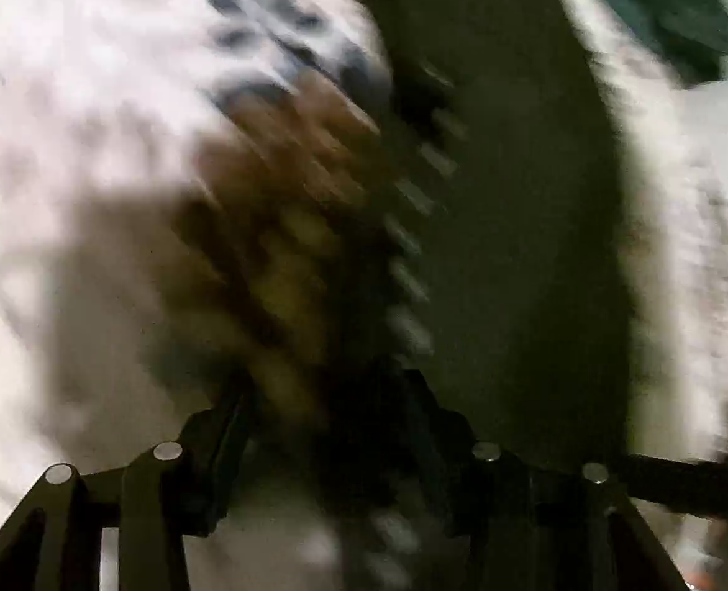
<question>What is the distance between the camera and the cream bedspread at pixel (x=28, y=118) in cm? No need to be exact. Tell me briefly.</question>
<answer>It's 12 cm away.</answer>
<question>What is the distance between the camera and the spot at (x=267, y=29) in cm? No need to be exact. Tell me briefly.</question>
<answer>It's 18 cm away.</answer>
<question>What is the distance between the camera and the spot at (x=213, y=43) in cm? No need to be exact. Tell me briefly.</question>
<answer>It's 17 cm away.</answer>
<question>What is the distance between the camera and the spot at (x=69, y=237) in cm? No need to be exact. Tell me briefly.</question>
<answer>It's 13 cm away.</answer>
